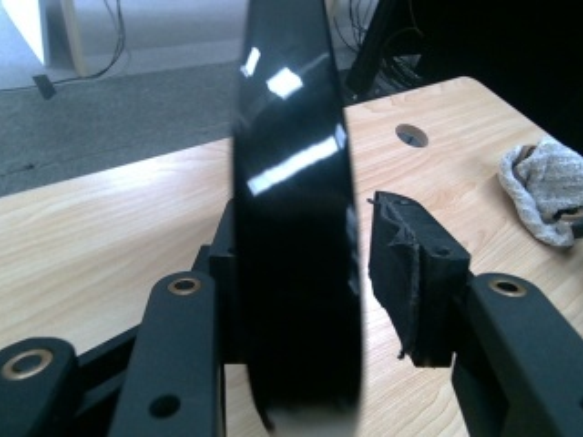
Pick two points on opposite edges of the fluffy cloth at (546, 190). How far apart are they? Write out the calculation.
Physical size ≈ 9.5 cm
Edge pixels: (521, 218), (579, 156)
Size in pixels = √((579 − 521)² + (218 − 156)²) = 85 px
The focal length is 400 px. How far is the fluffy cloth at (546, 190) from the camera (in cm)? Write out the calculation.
Distance = focal length × physical size ÷ size in pixels = 400 × 9.5 ÷ 85 = 44.7 cm
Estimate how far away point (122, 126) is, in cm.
136.0
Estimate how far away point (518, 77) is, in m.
1.262
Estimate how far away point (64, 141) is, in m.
1.262
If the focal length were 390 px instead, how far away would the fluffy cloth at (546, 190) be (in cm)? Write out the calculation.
Distance = focal length × physical size ÷ size in pixels = 390 × 9.5 ÷ 85 = 43.6 cm
